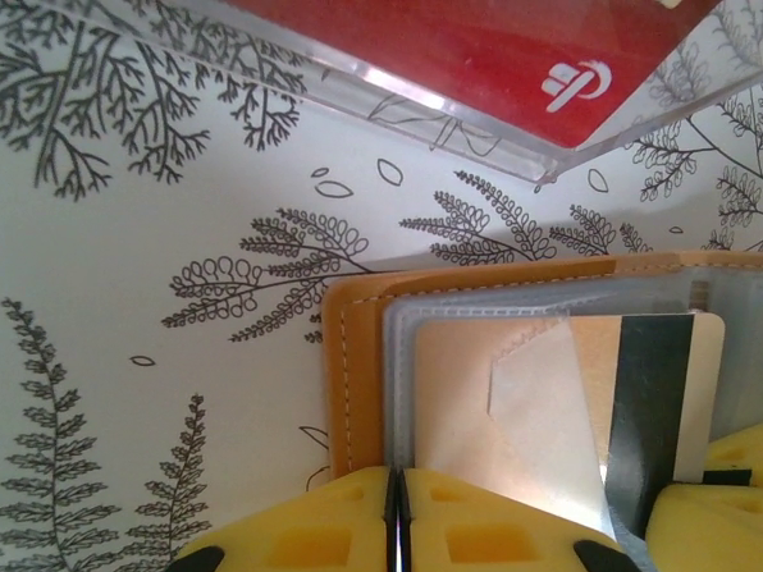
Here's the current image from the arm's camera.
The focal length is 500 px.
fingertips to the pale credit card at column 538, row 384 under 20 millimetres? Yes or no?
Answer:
No
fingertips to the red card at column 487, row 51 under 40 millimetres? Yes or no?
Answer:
No
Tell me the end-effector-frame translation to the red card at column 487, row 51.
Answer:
Right 12 millimetres / up 74 millimetres / forward 10 millimetres
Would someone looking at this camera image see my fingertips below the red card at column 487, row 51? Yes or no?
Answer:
Yes
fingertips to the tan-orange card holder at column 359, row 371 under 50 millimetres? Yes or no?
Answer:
Yes
